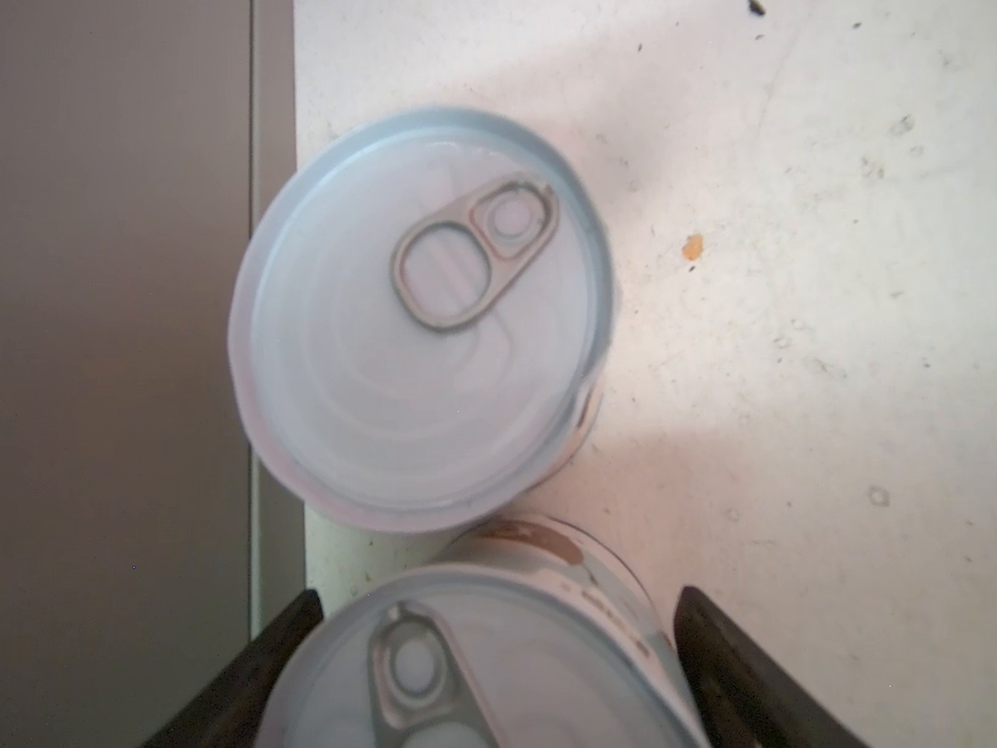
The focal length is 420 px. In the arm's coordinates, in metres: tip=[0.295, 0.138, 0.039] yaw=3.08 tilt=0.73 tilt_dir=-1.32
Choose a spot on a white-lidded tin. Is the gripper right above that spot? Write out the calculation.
White-lidded tin: pixel (423, 307)
Going straight down, the gripper lands at: (514, 579)
Error right in the picture ~ -0.004 m
Error up in the picture ~ 0.057 m
Picture right, in the arm's axes = (cos(yaw), sin(yaw)) = (cos(3.08), sin(3.08)) = (-0.998, 0.062)
Picture up, in the arm's axes = (-sin(yaw), cos(yaw)) = (-0.062, -0.998)
Move = error right * picture right + error up * picture up = -0.004 * (-0.998, 0.062) + 0.057 * (-0.062, -0.998) = (0.000, -0.057) m
Target = tip + move = (0.295, 0.138) + (0.000, -0.057) = (0.295, 0.081) m
Distance to move = sqrt(0.000**2 + (-0.057)**2) = 0.057 m
Lined up (within 0.02 m)? 0.057 >= 0.02, so no
